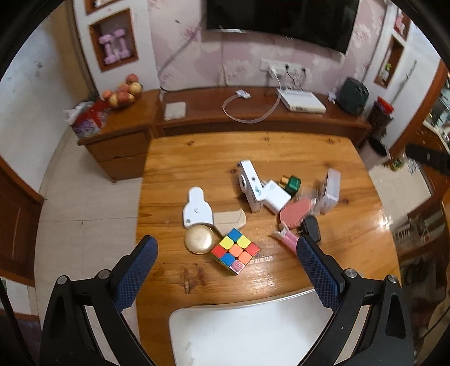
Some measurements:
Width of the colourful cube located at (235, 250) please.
5.4cm
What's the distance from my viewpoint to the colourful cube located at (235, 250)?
25.3cm
